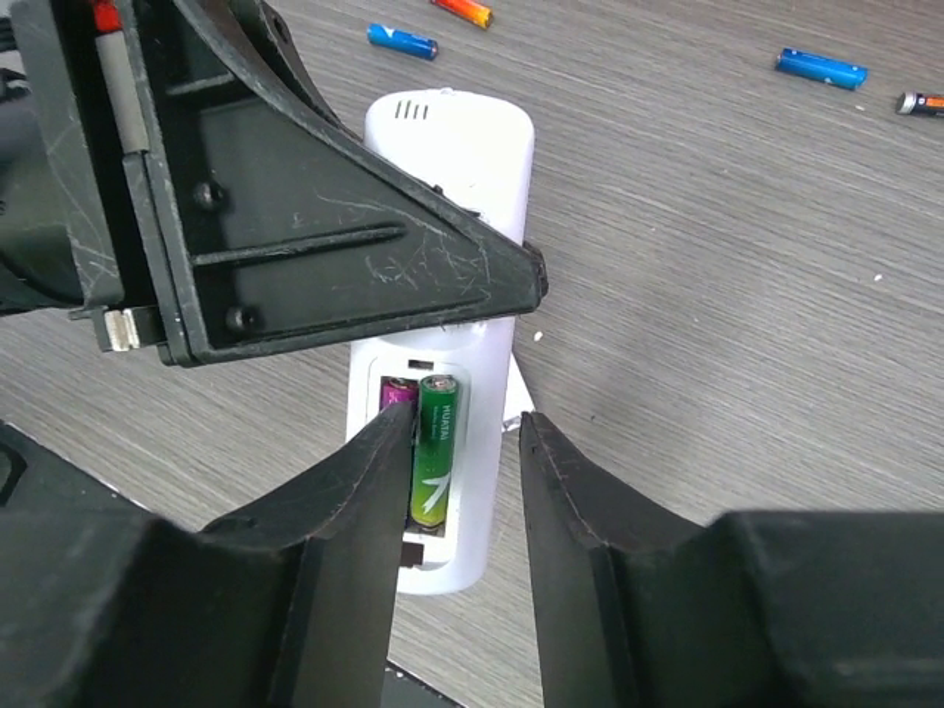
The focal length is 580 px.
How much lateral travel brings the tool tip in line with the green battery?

The sideways correction needed to align the end effector with the green battery is 0.8 cm left.

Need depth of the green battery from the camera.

The distance between the lens and the green battery is 15.4 cm.

